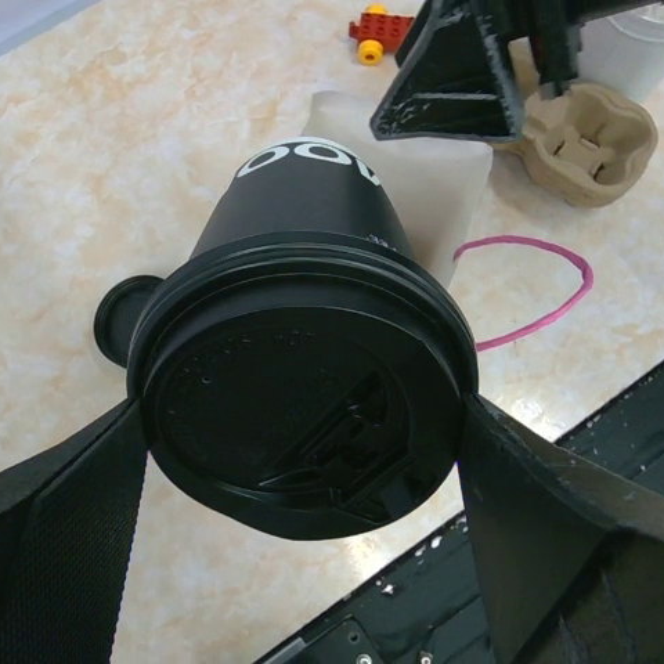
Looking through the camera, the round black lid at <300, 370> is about 13.2 cm away.
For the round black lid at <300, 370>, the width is 7.6 cm.
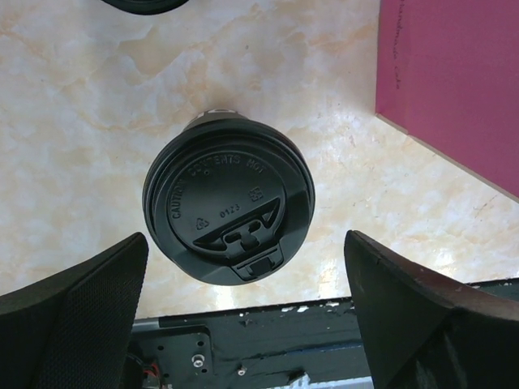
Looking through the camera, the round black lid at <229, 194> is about 16.3 cm away.
